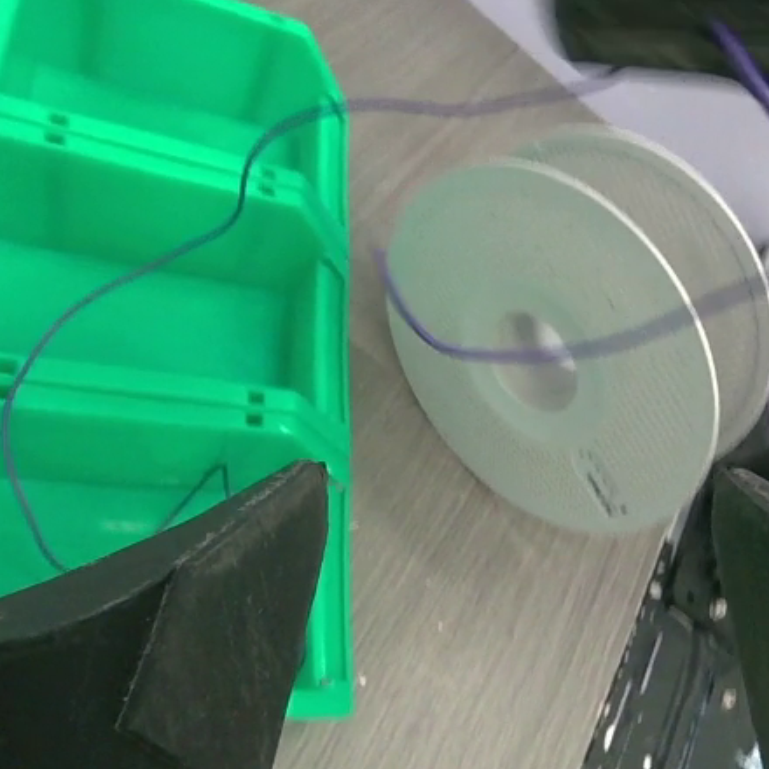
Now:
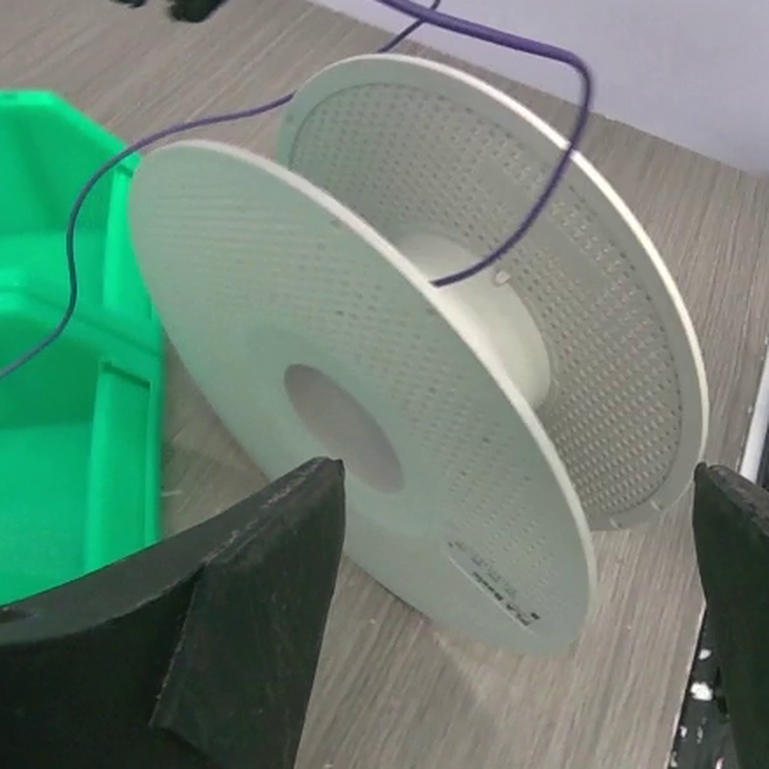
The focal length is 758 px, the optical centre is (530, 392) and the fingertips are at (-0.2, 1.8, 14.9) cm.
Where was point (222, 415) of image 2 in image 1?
[418, 326]
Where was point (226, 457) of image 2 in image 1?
[373, 351]
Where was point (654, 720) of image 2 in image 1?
[627, 600]
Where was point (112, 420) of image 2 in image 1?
[326, 303]
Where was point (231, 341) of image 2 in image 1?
[470, 282]
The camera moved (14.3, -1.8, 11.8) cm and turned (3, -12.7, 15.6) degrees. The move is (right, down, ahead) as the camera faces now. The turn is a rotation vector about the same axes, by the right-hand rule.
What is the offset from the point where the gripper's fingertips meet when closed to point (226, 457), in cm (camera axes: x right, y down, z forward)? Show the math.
Match in image 1: (373, 351)
Lens distortion: small
Without the rotation = (373, 351) rotated by (-3, 12.7, -15.6) degrees = (541, 411)
Disparity in x = 541 - 226 = 315 px
Pixels from centre = 541 - 530 = 11 px
Depth = (focal length · move right - pixels from centre · move ahead) / disparity = (758 · 14.3 - 11 · 11.8) / 315 = (10839.4 - 129.8) / 315 = 10709.6 / 315 = 34.0 cm
Right of the camera = (x - centre x) · depth / focal length = (226 - 530) · 34.0 / 758 = -13.6 cm
Down from the camera = (y - centre y) · depth / focal length = (457 - 392) · 34.0 / 758 = 2.9 cm
From the fingertips = (right, down, depth) - fingertips = (-13.6, 2.9, 34.0) - (-0.2, 1.8, 14.9) = (-13.4, 1.1, 19.1) cm
Is that point where the fingertips would close? no
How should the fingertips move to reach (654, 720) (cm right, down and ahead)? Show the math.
Match in image 1: (627, 600)
Lens distortion: small
Without the rotation = (627, 600) rotated by (-3, 12.7, -15.6) degrees = (871, 597)
Disparity in x = 871 - 654 = 217 px
Pixels from centre = 871 - 530 = 341 px
Depth = (focal length · move right - pixels from centre · move ahead) / disparity = (758 · 14.3 - 341 · 11.8) / 217 = (10839.4 - 4023.8) / 217 = 6815.6 / 217 = 31.4 cm
Right of the camera = (x - centre x) · depth / focal length = (654 - 530) · 31.4 / 758 = 5.1 cm
Down from the camera = (y - centre y) · depth / focal length = (720 - 392) · 31.4 / 758 = 13.6 cm
From the fingertips = (right, down, depth) - fingertips = (5.1, 13.6, 31.4) - (-0.2, 1.8, 14.9) = (5.3, 11.8, 16.5) cm
Is that point where the fingertips would close? no
